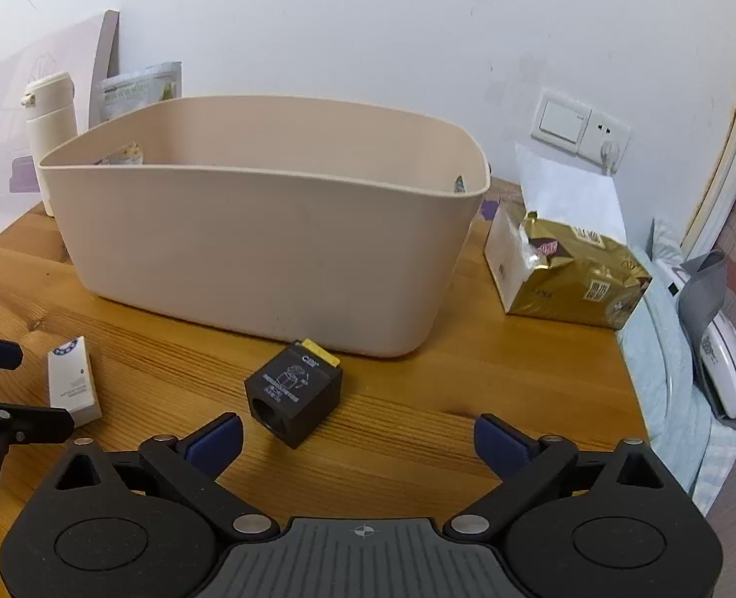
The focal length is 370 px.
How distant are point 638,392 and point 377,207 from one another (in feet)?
0.985

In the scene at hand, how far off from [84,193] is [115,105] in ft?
1.046

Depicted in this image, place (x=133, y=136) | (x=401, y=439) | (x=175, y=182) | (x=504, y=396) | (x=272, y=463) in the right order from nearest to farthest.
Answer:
(x=175, y=182), (x=272, y=463), (x=401, y=439), (x=504, y=396), (x=133, y=136)

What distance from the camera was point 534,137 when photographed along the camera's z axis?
0.515 m

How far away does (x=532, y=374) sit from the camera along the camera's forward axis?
0.779 ft

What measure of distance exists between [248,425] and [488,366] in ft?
0.517

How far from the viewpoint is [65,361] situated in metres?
0.170

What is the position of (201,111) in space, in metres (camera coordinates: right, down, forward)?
(-0.163, -0.191, 0.308)

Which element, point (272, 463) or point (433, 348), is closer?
point (272, 463)

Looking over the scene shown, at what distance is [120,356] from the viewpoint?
0.656 ft

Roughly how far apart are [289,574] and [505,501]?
4.4 centimetres

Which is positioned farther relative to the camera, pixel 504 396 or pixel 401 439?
pixel 504 396

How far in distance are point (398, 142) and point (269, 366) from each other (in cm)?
23.4

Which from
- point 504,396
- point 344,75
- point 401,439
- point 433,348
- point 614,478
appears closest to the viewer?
point 614,478

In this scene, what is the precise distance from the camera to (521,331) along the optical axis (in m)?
0.271

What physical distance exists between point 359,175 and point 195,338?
20.9 cm

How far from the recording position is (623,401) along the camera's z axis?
0.228 metres

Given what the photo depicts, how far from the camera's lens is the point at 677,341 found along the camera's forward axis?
0.295 metres

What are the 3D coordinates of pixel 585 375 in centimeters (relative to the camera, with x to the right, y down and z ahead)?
(16.8, 5.5, 24.3)

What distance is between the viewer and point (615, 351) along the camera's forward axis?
0.894 feet

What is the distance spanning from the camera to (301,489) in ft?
0.519

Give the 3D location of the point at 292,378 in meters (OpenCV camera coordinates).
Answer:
(-0.036, 0.038, 0.172)
